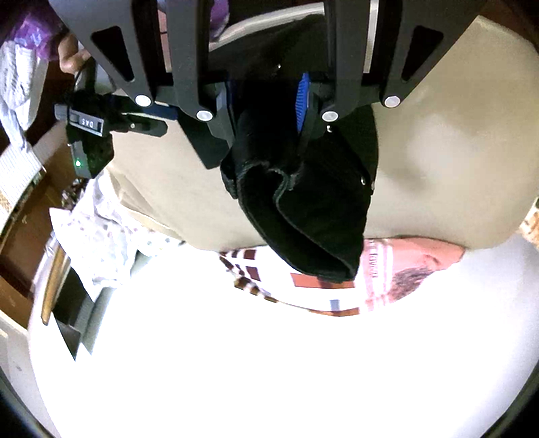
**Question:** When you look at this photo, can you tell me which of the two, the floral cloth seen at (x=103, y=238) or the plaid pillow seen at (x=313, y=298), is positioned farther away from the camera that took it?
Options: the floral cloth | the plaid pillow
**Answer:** the floral cloth

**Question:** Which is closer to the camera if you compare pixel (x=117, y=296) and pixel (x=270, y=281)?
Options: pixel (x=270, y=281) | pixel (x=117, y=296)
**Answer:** pixel (x=270, y=281)

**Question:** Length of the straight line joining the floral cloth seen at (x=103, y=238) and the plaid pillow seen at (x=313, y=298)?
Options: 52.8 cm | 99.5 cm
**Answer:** 99.5 cm

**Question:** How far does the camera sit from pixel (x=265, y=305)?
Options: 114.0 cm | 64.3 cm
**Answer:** 64.3 cm

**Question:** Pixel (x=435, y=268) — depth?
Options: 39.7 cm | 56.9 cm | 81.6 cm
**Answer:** 39.7 cm

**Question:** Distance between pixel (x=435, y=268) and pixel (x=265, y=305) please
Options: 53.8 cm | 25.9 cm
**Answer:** 53.8 cm

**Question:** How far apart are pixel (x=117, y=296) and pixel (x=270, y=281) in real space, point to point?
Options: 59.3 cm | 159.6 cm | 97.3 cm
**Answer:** 97.3 cm

